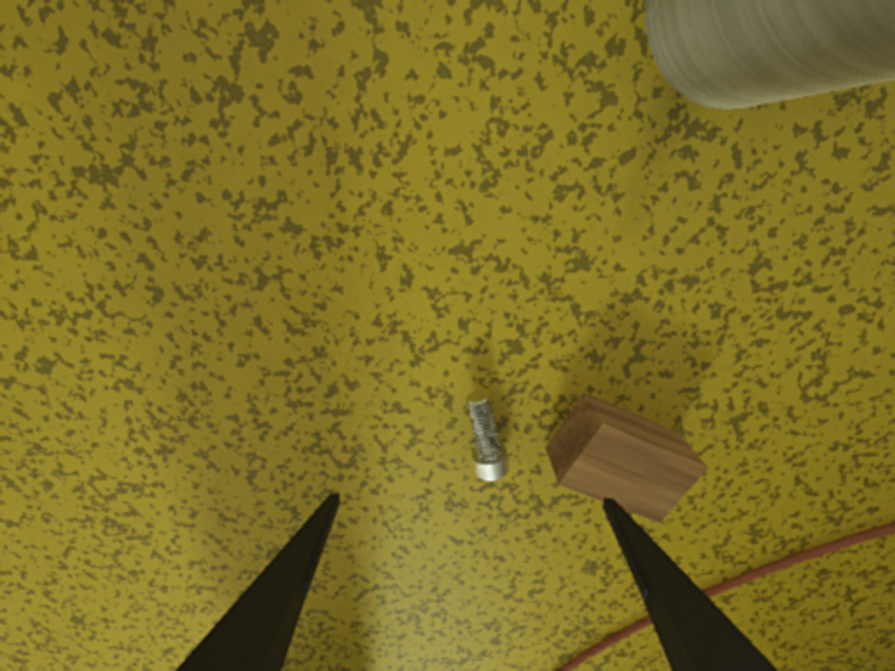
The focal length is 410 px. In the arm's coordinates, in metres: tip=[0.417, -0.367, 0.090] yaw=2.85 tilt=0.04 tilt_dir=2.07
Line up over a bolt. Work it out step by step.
Bolt: at (486, 439)
Spot straight below the gripper: (464, 426)
Error right in the image ~ 0.008 m
Error up in the image ~ 0.001 m
Image right, in the arm's axes = (cos(yaw), sin(yaw)) = (cos(2.85), sin(2.85)) = (-0.958, 0.287)
Image up, in the arm's axes = (-sin(yaw), cos(yaw)) = (-0.287, -0.958)
Move = error right * image right + error up * image up = 0.008 * (-0.958, 0.287) + 0.001 * (-0.287, -0.958) = (-0.008, 0.001) m
New position = tip + move = (0.417, -0.367) + (-0.008, 0.001) = (0.409, -0.366) m
Distance to move = sqrt((-0.008)**2 + 0.001**2) = 0.008 m
Lined up to begin with (within 0.02 m)? 0.008 < 0.02, so yes
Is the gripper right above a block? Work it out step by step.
Block: at (623, 458)
Spot straight below the gripper: (464, 426)
Error right in the image ~ 0.061 m
Error up in the image ~ 0.001 m
Image right, in the arm's axes = (cos(yaw), sin(yaw)) = (cos(2.85), sin(2.85)) = (-0.958, 0.287)
Image up, in the arm's axes = (-sin(yaw), cos(yaw)) = (-0.287, -0.958)
Move = error right * image right + error up * image up = 0.061 * (-0.958, 0.287) + 0.001 * (-0.287, -0.958) = (-0.059, 0.017) m
New position = tip + move = (0.417, -0.367) + (-0.059, 0.017) = (0.358, -0.350) m
Distance to move = sqrt((-0.059)**2 + 0.017**2) = 0.061 m
Lined up (within 0.02 m)? 0.061 >= 0.02, so no
